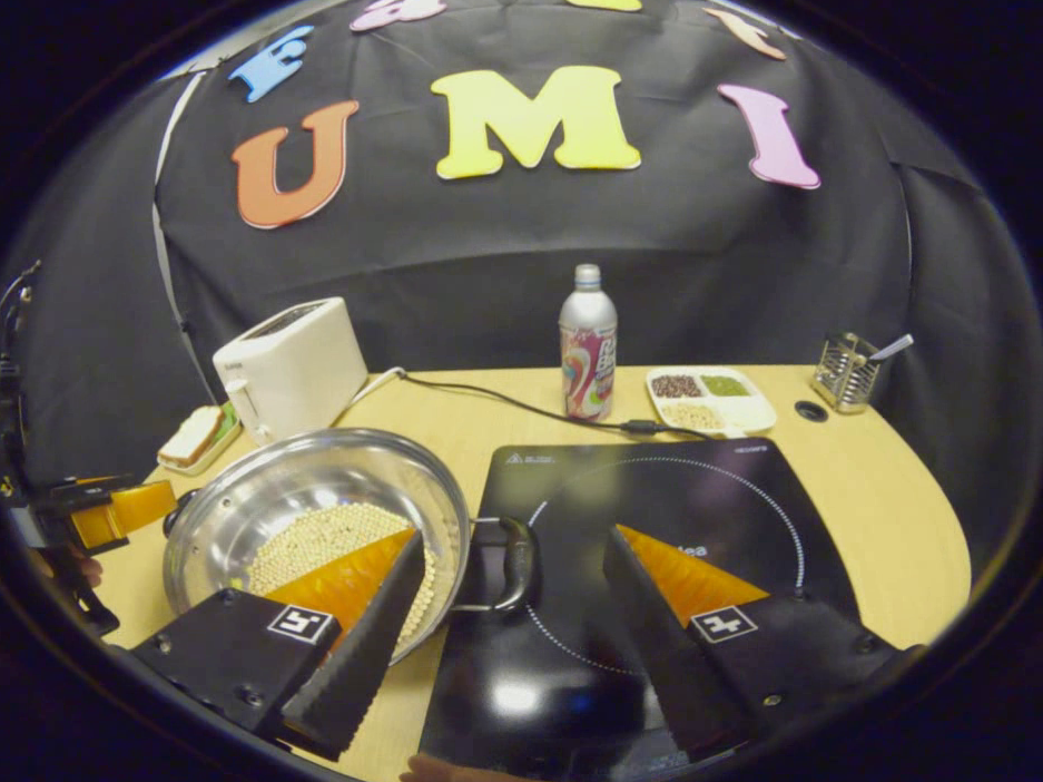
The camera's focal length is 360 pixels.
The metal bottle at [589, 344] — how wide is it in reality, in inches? Around 2.5 in across.
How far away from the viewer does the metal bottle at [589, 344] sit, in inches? 14.9 in or so.
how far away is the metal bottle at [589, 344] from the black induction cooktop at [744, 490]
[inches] ~9.1 in
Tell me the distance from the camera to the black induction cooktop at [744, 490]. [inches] 9.5 in from the camera.
